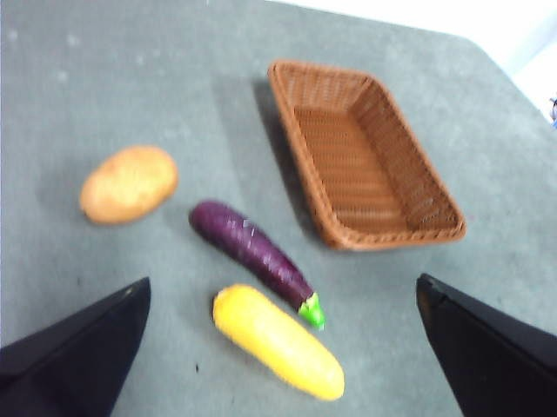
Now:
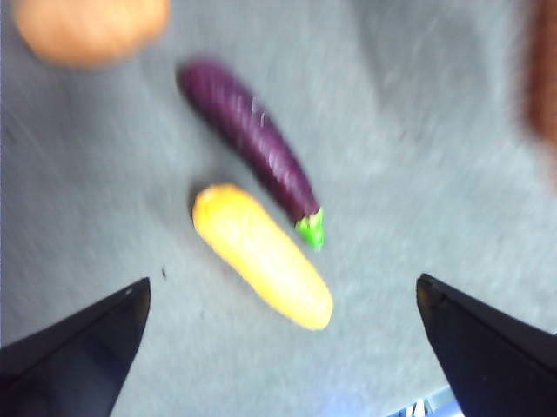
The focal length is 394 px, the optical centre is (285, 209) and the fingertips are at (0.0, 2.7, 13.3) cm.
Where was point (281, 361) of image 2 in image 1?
out of view
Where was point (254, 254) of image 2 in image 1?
[263, 333]
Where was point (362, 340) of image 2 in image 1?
[385, 410]
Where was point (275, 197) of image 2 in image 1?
[277, 293]
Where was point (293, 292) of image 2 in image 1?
[303, 361]
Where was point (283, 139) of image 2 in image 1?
[272, 243]
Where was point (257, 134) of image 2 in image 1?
[251, 243]
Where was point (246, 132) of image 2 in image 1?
[242, 243]
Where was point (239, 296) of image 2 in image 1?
[262, 381]
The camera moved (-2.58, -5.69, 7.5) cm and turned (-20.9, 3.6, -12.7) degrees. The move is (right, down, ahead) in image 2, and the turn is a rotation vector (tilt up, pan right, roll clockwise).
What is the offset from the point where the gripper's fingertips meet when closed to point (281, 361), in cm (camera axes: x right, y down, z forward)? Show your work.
Same point in image 1: out of view, so can't triangulate
Depth by eye ≈ 29.7 cm
Right of the camera = (x - centre x) · depth / focal length = (281 - 285) · 29.7 / 394 = -0.3 cm
Down from the camera = (y - centre y) · depth / focal length = (361 - 209) · 29.7 / 394 = 11.5 cm
Offset = (right, down, depth) - fingertips = (-0.3, 11.5, 29.7) - (0.0, 2.7, 13.3) = (-0.3, 8.8, 16.4) cm
If I closed now, would that point be between the fingertips? no
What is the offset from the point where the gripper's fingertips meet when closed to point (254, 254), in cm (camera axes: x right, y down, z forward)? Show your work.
Same point in image 1: (263, 333)
Lens distortion: small
Corrected for the turn = (263, 333) rotated by (20.9, -3.6, 12.7) degrees = (229, 177)
Shift in y = 177 - 254 = -77 px
Pixels from centre = 177 - 209 = -32 px
Depth = (focal length · move down - pixels from centre · move ahead) / shift = (394 · (-5.69) - (-32) · 7.5) / (-77) = (-2241.86 - (-240)) / (-77) = -2001.86 / (-77) = 26.0 cm
Right of the camera = (x - centre x) · depth / focal length = (254 - 285) · 26.0 / 394 = -2.0 cm
Down from the camera = (y - centre y) · depth / focal length = (254 - 209) · 26.0 / 394 = 3.0 cm
Offset = (right, down, depth) - fingertips = (-2.0, 3.0, 26.0) - (0.0, 2.7, 13.3) = (-2.0, 0.3, 12.7) cm
If I closed now, would that point be between the fingertips? no
